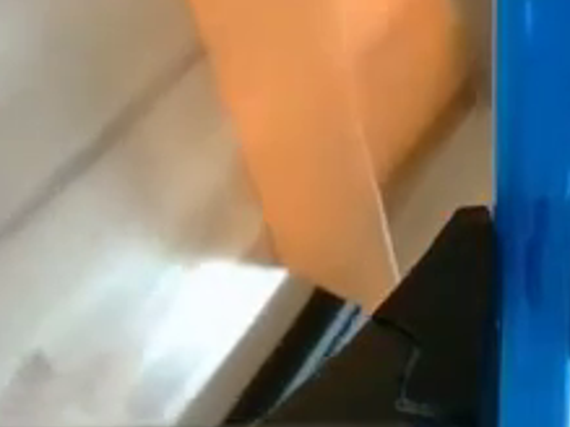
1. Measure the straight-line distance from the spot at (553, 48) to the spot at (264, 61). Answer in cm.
They're about 22.0 cm apart.
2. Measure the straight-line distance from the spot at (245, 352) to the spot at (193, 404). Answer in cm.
They're about 3.1 cm apart.
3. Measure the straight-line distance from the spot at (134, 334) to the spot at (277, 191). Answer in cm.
They're about 7.3 cm apart.
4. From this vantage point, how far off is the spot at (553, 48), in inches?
Somewhere near 3.2 in.
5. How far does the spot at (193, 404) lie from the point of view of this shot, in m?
Close to 0.355 m.
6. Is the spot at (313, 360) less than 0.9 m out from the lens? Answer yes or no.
Yes.
